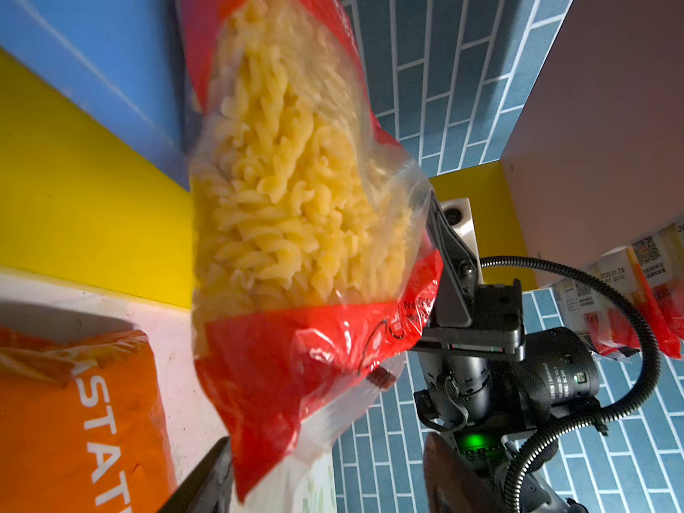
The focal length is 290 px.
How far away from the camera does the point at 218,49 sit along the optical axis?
7.6cm

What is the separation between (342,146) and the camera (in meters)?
0.09

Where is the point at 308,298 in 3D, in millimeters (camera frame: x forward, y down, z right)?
(73, 10, -9)

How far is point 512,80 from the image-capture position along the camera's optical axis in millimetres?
455

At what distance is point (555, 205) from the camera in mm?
356

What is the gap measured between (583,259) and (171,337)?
1.384ft

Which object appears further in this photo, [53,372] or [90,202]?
[90,202]

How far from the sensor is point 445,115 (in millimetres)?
491

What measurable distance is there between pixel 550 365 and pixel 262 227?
246 millimetres

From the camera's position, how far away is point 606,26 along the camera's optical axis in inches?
10.13

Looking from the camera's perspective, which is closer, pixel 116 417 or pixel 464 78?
pixel 116 417

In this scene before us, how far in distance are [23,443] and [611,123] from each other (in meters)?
0.42

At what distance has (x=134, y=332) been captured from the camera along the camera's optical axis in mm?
204

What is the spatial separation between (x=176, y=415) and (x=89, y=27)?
26.2 centimetres

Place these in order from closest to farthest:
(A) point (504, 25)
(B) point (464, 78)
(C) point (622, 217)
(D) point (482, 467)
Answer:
1. (D) point (482, 467)
2. (C) point (622, 217)
3. (A) point (504, 25)
4. (B) point (464, 78)

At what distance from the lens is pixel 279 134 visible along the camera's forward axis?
0.251 feet

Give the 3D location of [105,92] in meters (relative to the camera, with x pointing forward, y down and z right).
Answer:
(0.069, -0.036, -0.057)

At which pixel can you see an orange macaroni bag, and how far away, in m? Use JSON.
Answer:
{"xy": [17, 399], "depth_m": 0.101}
